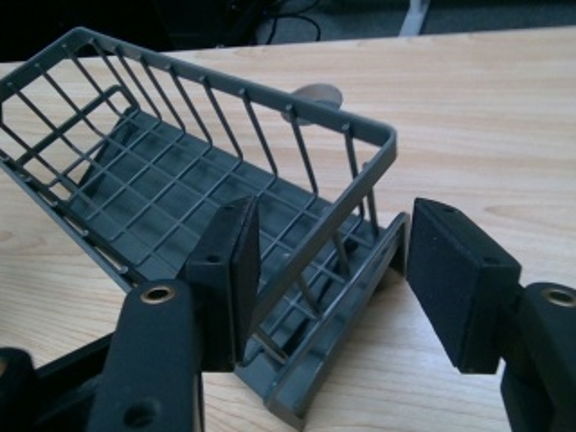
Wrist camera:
Please compute the straight-line distance between point (512, 242) and the rack at (233, 85). (in cm) Format: JSON
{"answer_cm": 16.2}
Give me the range from the camera to the rack at (233, 85). (in cm) Format: JSON
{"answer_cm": 18.9}
What's the depth to point (382, 24) (cm)? Format: JSON
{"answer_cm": 145.8}
